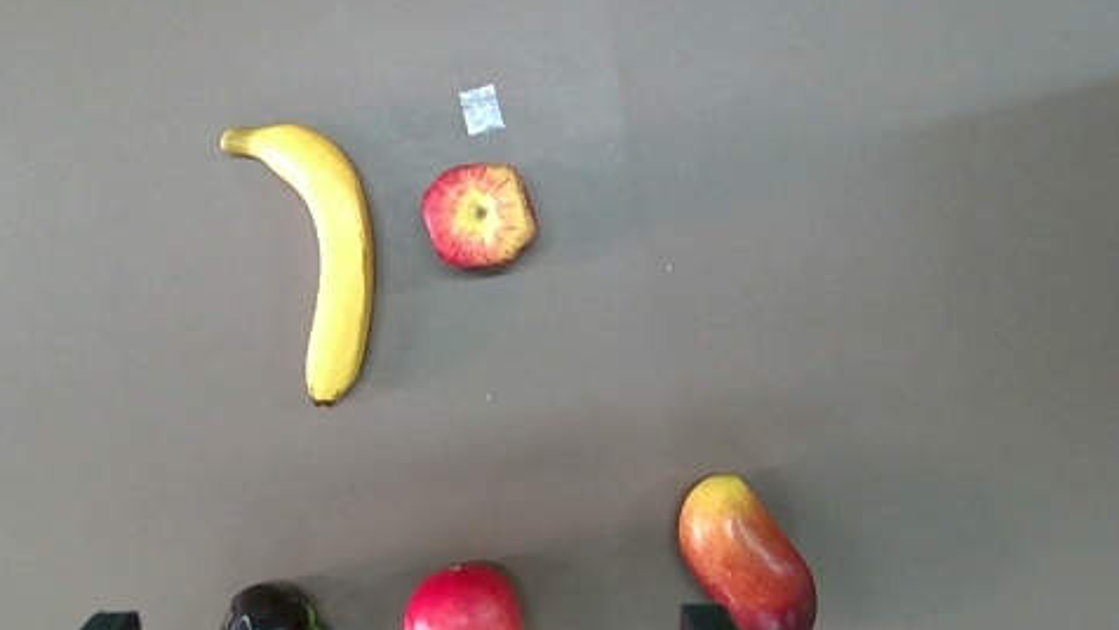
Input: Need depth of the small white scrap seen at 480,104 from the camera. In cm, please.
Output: 59.8 cm.
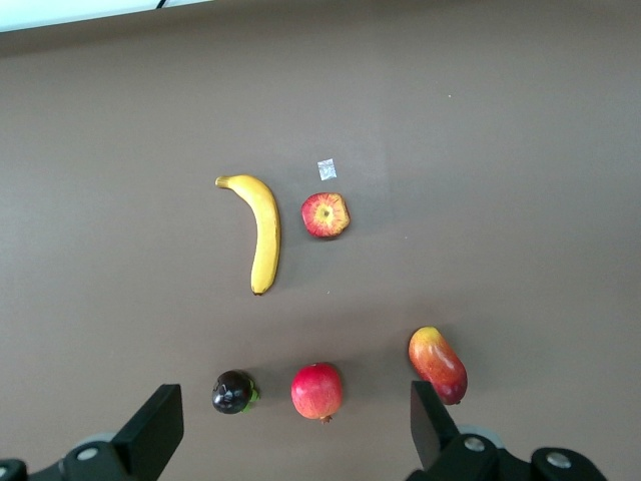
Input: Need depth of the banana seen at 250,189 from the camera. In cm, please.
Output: 57.6 cm.
